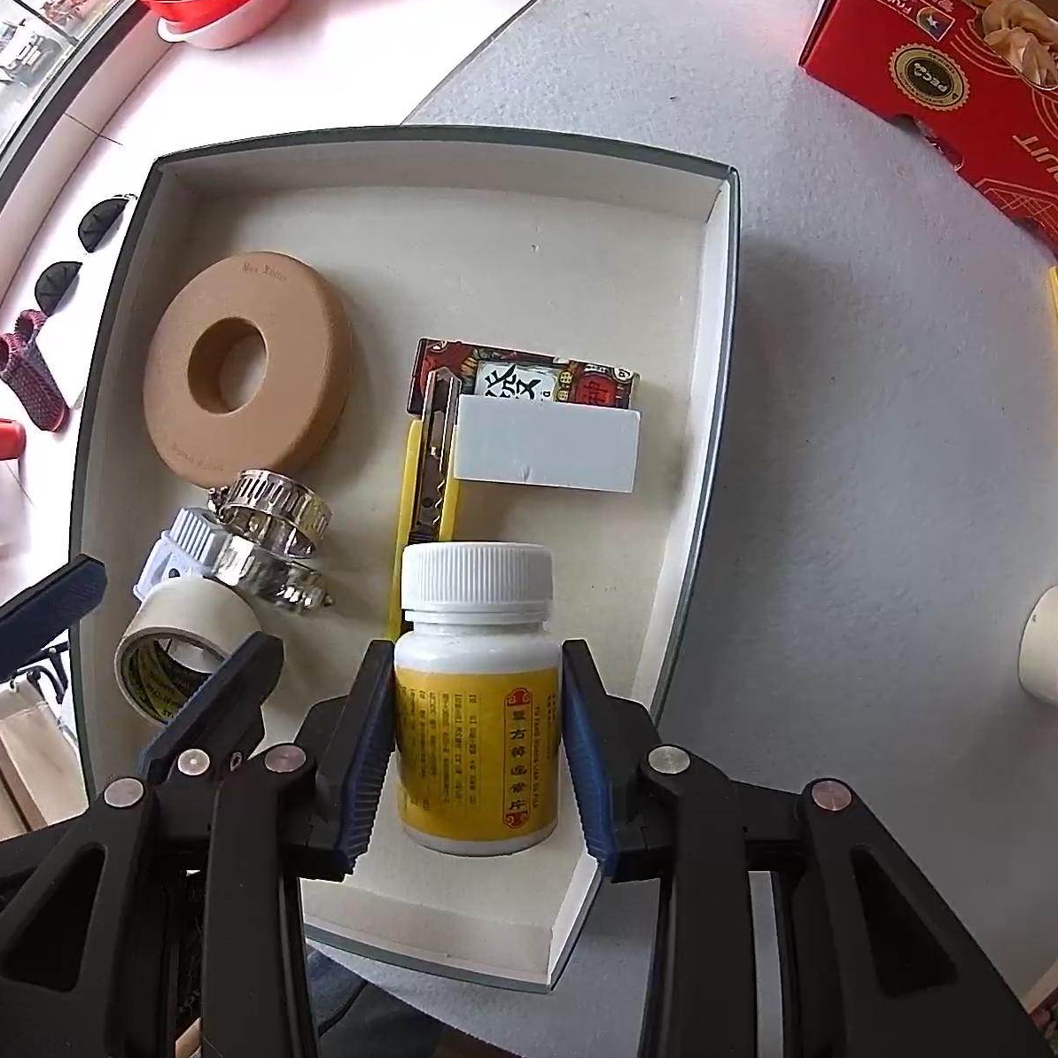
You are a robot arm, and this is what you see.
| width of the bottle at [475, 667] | 3 centimeters. |
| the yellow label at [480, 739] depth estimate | 9 centimeters. |
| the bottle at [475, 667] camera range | 9 centimeters. |
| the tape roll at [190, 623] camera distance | 14 centimeters. |
